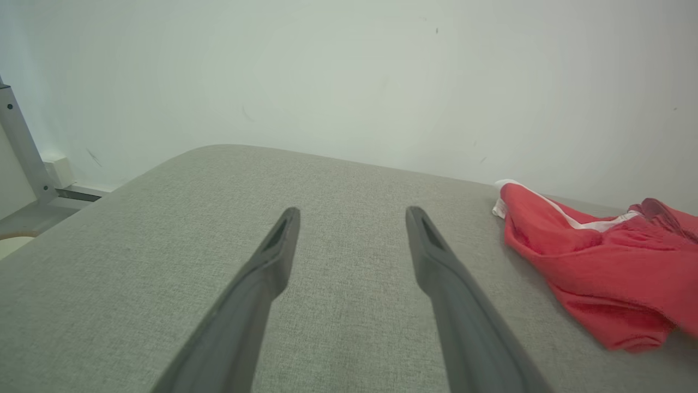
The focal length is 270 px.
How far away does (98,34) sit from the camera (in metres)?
0.552

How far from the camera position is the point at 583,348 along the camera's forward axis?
0.208 m

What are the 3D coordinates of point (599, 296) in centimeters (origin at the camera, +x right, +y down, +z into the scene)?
(21.1, 7.5, 21.1)

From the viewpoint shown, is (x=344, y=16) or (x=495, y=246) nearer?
(x=495, y=246)

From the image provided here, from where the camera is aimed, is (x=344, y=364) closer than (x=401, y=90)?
Yes

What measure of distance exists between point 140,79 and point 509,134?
860mm

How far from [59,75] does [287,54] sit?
57.9 cm

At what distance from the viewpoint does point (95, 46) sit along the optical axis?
565mm

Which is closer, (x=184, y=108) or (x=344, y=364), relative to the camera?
(x=344, y=364)

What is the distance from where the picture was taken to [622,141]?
1.887ft

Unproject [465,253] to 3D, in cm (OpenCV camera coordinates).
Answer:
(12.5, 4.9, 28.0)

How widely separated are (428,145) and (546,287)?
42.7 centimetres

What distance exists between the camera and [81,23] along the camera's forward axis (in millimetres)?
544

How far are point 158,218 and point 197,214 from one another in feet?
0.130

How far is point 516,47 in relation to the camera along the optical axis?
0.511m

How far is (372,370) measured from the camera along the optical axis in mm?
180

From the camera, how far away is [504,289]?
0.247 meters
